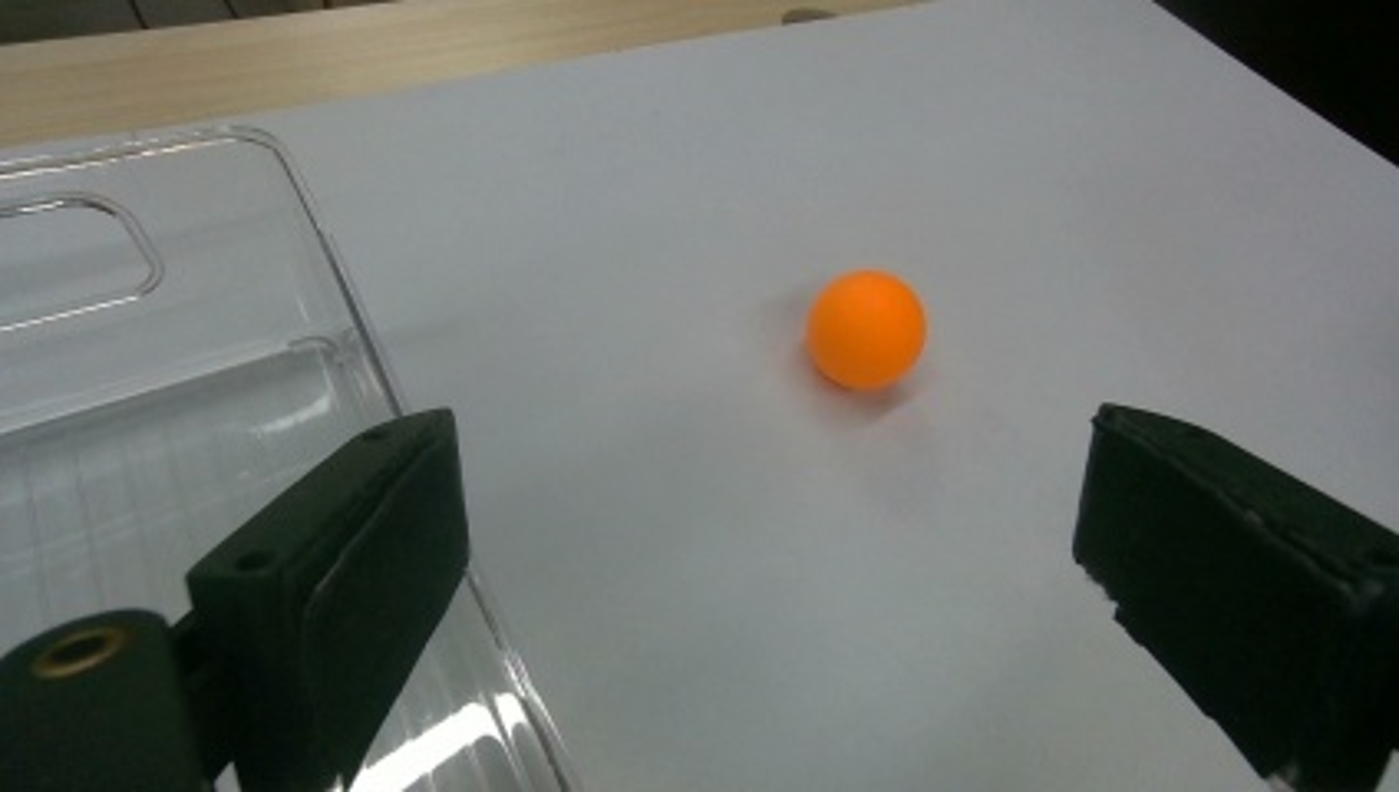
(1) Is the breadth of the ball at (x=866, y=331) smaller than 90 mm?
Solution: Yes.
